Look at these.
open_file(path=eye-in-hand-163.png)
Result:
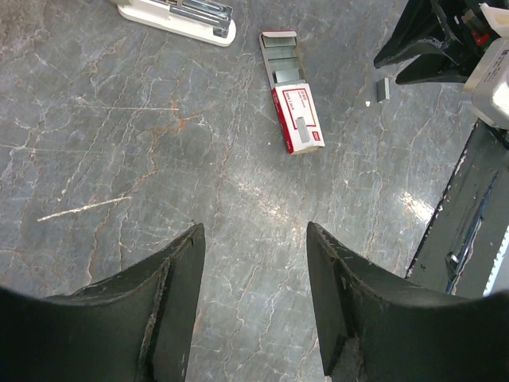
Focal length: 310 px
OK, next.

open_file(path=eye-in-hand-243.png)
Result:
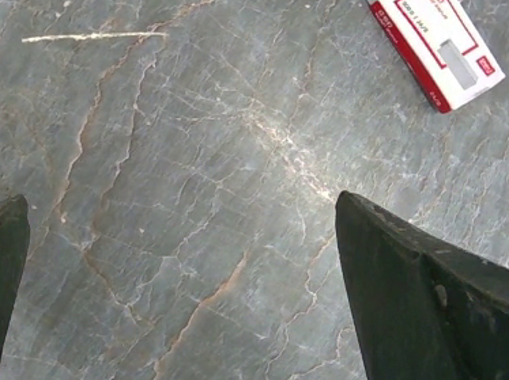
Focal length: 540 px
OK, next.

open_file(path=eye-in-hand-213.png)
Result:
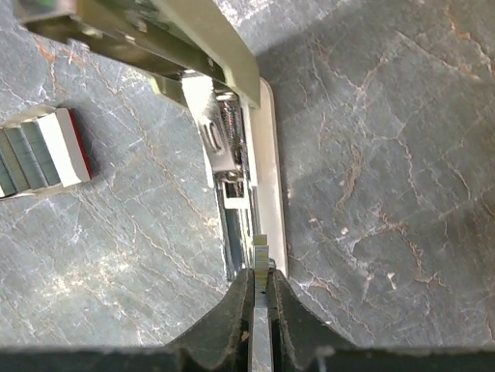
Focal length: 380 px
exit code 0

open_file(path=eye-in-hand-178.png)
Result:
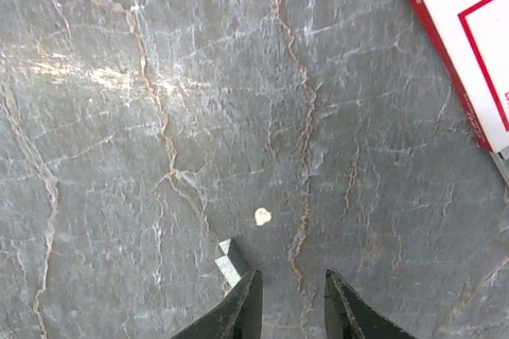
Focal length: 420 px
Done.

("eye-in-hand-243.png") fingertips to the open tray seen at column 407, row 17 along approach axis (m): 0.14
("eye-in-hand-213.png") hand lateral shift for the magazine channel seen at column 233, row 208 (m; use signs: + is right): -0.01
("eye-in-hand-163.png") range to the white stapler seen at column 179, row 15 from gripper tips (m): 0.23
